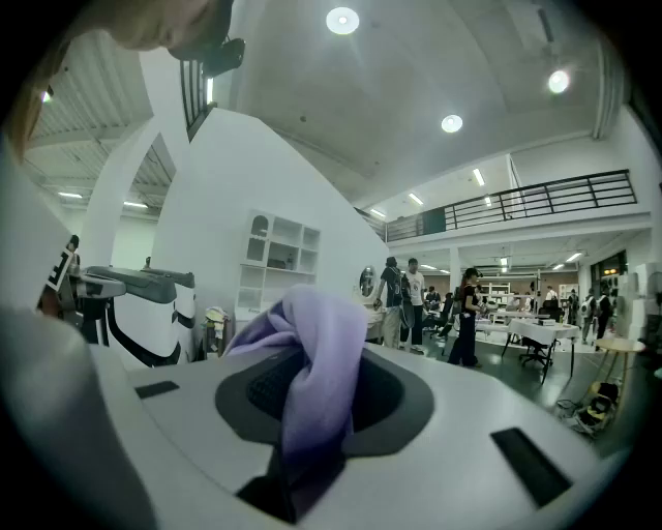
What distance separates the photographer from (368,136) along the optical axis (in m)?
4.37

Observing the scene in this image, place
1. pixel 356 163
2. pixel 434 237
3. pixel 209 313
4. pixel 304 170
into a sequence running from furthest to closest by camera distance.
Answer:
pixel 356 163
pixel 434 237
pixel 304 170
pixel 209 313

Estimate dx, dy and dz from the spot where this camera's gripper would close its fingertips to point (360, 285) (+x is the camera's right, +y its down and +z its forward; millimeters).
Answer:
(594, 354, 2788)

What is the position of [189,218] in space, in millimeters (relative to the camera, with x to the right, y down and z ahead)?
(-1705, -546, 1508)

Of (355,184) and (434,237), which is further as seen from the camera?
(355,184)

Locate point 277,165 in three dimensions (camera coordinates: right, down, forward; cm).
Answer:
(-80.8, -154.8, 216.8)

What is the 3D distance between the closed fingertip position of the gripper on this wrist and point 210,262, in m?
2.10

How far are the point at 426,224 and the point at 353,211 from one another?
325.9 centimetres

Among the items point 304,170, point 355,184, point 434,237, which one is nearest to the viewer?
point 304,170

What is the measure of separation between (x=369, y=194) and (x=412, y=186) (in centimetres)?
228.5

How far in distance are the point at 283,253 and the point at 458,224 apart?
15.594 feet

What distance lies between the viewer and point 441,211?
13.816ft

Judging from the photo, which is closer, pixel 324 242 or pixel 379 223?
pixel 324 242

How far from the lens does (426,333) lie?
385.0cm

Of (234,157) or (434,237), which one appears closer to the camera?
(234,157)

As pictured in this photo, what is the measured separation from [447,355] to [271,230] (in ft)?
12.25

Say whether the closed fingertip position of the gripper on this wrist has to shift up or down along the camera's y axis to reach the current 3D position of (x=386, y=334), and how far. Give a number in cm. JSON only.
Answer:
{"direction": "down", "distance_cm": 117.8}

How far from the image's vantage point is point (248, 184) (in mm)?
1921

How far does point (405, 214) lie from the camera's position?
7.80 metres

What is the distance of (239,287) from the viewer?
62.64 inches

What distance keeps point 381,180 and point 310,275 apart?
6110 millimetres

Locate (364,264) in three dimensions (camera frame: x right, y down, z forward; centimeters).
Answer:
(68.5, 1.9, 299.0)

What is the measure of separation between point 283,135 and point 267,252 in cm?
529.7

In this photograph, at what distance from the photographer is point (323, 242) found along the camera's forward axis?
250.6 centimetres

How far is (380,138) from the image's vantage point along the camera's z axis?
4369mm

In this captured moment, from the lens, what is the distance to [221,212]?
5.669 feet

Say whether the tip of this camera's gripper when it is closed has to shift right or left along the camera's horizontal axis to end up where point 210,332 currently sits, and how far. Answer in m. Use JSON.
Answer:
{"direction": "left", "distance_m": 1.042}
